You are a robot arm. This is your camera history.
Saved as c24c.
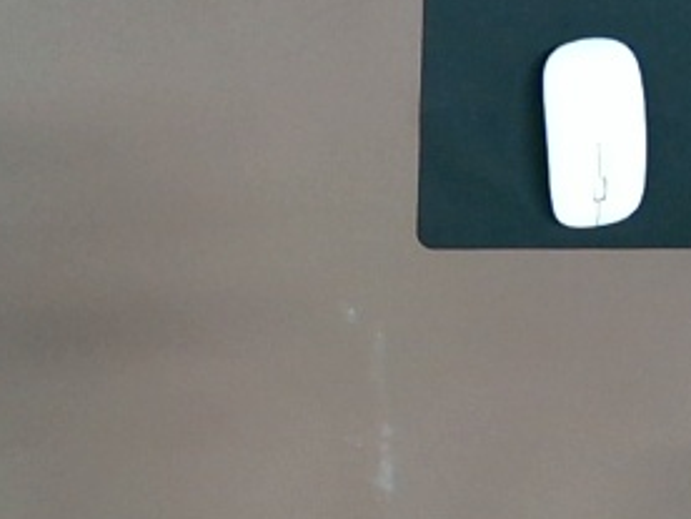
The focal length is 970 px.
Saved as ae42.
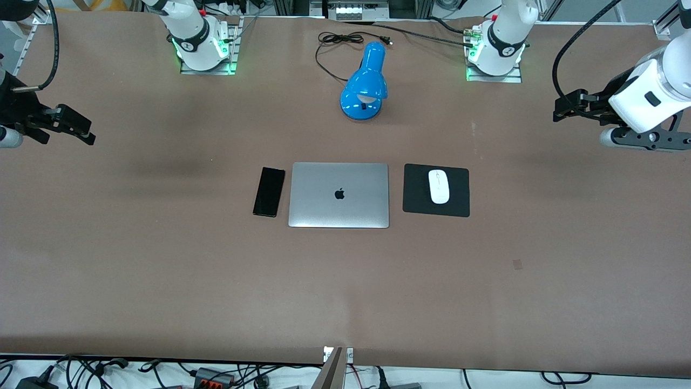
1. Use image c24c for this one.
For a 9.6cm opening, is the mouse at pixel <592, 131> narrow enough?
Yes.
